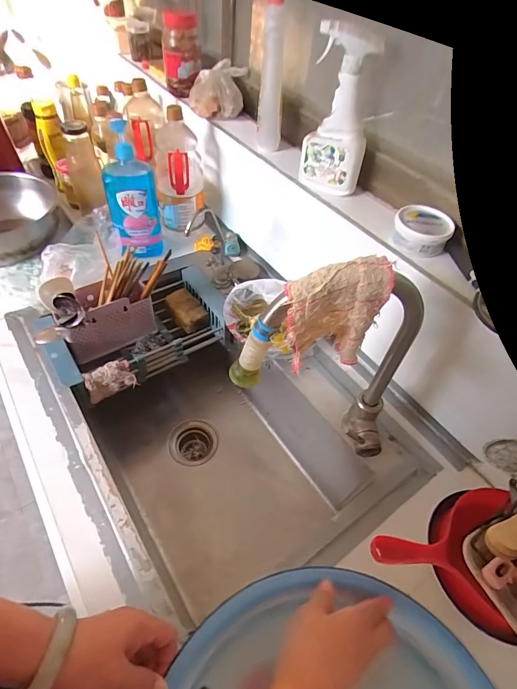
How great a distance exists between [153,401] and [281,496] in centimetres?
40.6

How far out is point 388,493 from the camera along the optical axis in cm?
61.0

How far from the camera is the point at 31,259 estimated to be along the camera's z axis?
0.890 meters

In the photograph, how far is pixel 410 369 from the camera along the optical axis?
0.672 m

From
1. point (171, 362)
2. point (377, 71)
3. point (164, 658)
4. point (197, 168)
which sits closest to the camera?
point (164, 658)

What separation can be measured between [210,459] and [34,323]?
0.468 metres

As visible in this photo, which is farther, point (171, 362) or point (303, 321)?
point (171, 362)

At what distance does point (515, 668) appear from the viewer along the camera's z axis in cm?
49.8

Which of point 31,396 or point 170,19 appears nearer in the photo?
point 31,396

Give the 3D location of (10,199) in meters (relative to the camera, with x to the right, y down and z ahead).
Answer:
(-0.657, -0.383, 1.004)

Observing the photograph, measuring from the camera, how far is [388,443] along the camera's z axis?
66.3 centimetres

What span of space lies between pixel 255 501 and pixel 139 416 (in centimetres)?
37.0

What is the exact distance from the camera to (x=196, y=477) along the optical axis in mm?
827

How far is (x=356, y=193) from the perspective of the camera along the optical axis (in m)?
0.709

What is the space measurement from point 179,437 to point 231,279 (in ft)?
1.279

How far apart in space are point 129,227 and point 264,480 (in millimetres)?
646

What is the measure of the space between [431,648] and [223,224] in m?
0.903

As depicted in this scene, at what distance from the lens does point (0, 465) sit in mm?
1334

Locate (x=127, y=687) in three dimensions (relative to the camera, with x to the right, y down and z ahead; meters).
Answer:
(-0.113, 0.296, 0.326)

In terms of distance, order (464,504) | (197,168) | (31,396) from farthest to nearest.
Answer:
(197,168)
(31,396)
(464,504)

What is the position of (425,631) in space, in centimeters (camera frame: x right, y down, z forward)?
(18.2, 31.2, 41.3)

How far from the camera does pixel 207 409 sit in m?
0.967

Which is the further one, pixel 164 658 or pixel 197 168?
pixel 197 168
